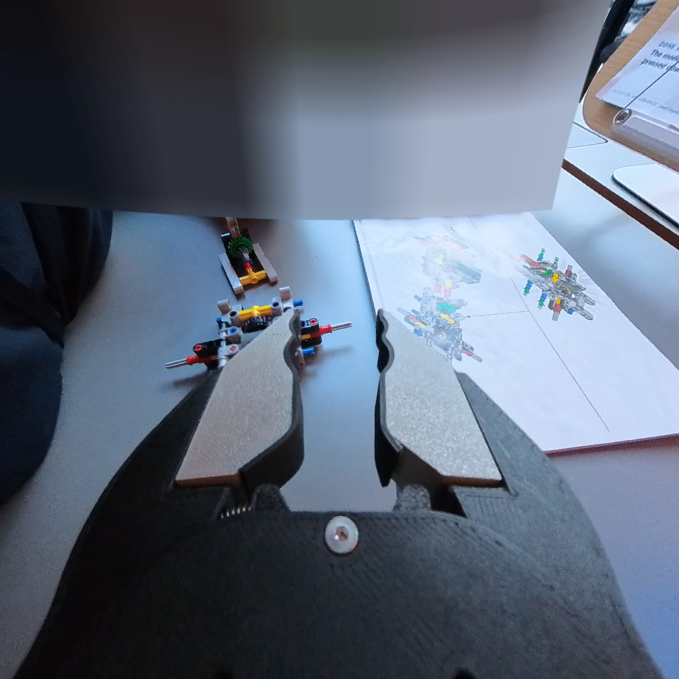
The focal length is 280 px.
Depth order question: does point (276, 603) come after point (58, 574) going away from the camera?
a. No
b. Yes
a
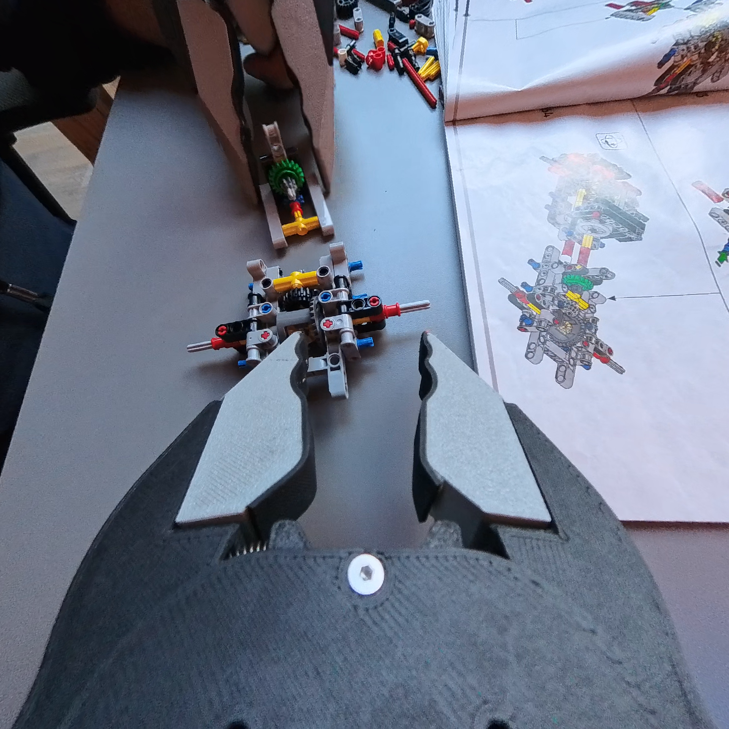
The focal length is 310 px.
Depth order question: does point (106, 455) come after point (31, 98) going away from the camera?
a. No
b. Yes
a
